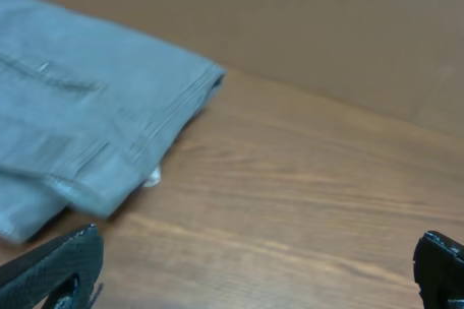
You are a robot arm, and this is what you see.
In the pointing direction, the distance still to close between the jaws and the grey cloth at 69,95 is 0.20 metres.
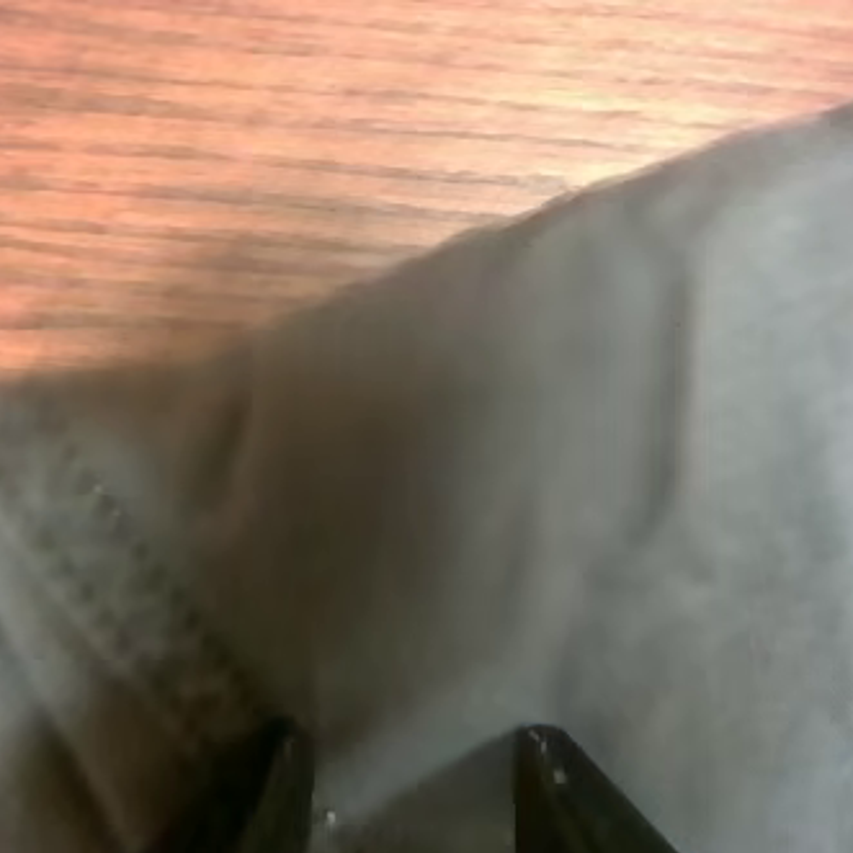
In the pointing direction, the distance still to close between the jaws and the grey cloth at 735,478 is 0.03 metres.
